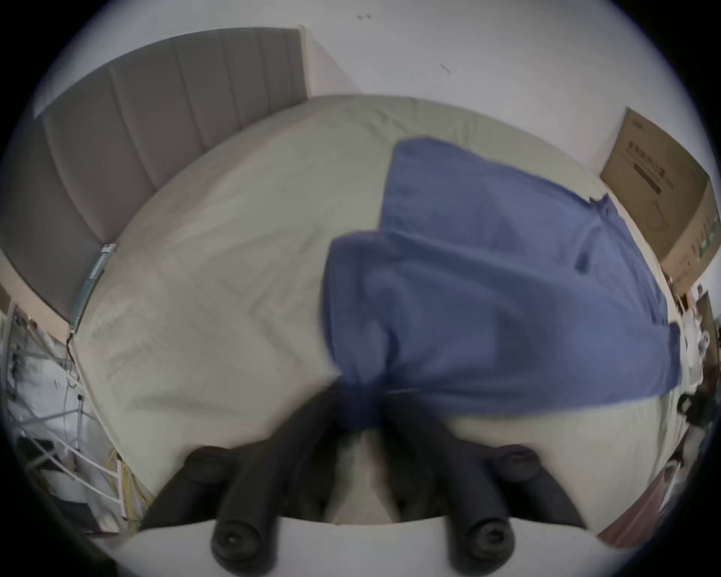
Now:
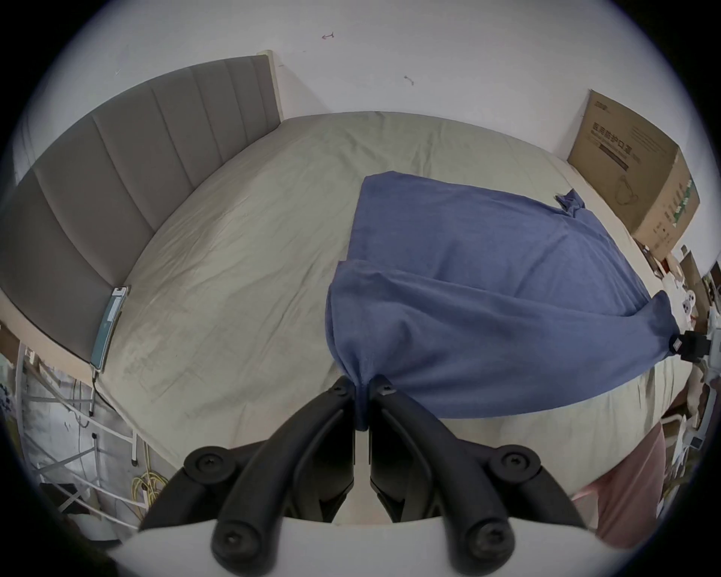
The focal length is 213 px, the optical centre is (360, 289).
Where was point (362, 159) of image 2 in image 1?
[393, 131]
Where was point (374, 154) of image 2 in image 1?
[407, 129]
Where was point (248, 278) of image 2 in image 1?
[237, 238]
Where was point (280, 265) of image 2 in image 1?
[280, 224]
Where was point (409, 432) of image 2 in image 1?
on the gripper
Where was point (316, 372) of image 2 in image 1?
[304, 374]
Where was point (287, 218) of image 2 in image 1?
[299, 176]
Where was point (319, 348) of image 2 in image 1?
[314, 339]
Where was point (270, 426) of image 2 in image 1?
[231, 440]
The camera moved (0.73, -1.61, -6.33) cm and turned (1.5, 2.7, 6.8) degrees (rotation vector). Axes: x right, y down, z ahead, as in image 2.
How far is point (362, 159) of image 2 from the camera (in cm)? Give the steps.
In image 1: (393, 131)
Lens distortion: too large to triangulate
Depth ~ 39.4 cm
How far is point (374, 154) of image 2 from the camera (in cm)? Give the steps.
In image 1: (407, 129)
Lens distortion: too large to triangulate
Depth ~ 41.0 cm
